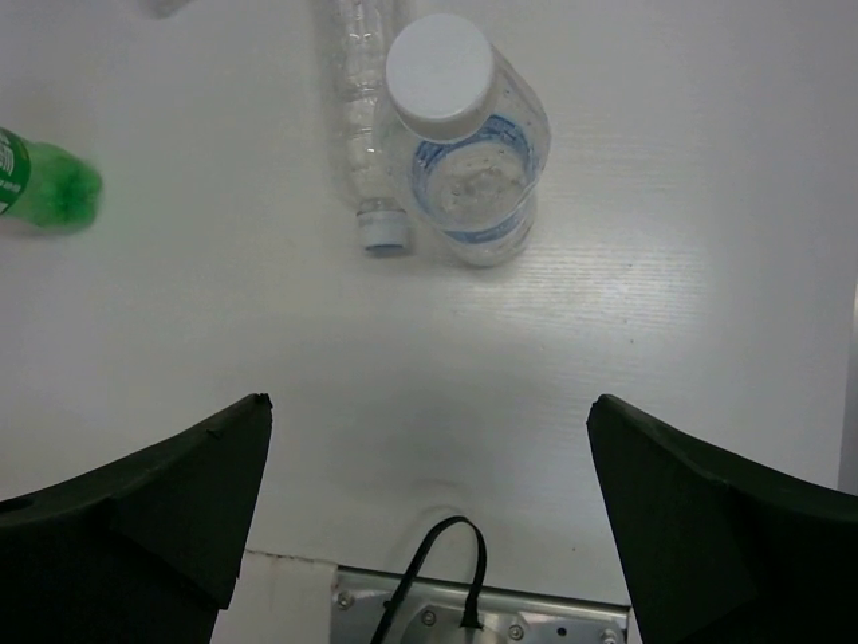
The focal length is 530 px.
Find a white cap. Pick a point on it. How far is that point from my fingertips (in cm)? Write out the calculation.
Where the fingertips would meet: at (428, 405), depth: about 14.9 cm
White cap: at (439, 77), depth: about 14.3 cm
Forward = object depth - fingertip depth = 14.3 - 14.9 = -0.6 cm
Right of the fingertips: about 0.3 cm
Down from the fingertips: about -9.0 cm
Total distance = sqrt(forward^2 + right^2 + down^2) = sqrt((-0.6)^2 + 0.3^2 + (-9.0)^2) = 9.0 cm
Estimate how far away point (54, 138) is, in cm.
41.3
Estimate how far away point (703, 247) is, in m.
0.342
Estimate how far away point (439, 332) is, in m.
0.369
